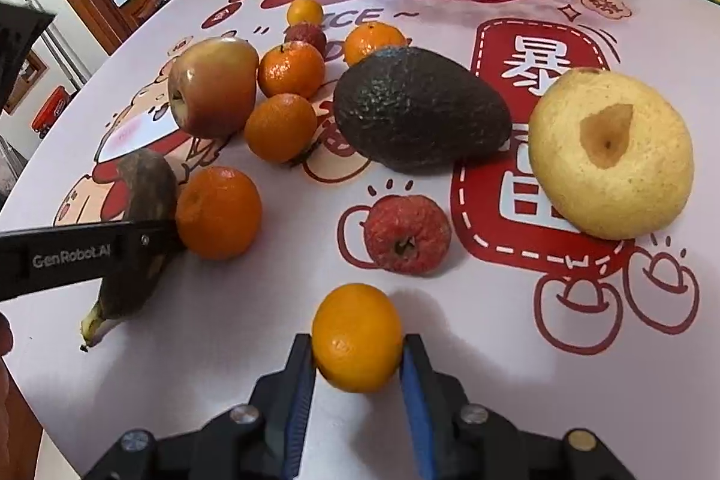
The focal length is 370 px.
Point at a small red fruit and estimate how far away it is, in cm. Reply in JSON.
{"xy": [407, 233], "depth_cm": 13.0}
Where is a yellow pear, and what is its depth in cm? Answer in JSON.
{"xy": [610, 154], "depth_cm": 10.2}
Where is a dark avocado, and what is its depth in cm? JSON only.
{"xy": [419, 110], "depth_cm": 14.1}
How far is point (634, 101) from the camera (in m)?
0.095
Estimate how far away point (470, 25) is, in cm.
22.8
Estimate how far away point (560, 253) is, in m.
0.137
